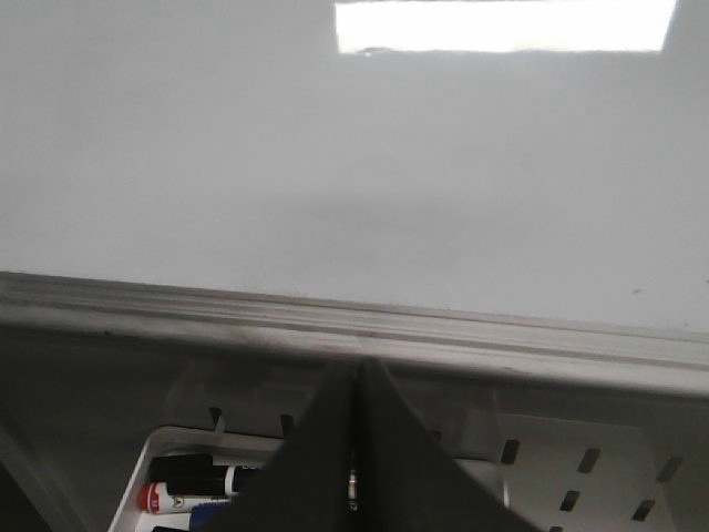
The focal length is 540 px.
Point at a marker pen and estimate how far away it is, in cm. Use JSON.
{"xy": [223, 481], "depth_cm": 27.0}
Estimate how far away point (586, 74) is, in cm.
18.0
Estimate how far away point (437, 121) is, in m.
0.184
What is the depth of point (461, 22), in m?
0.186
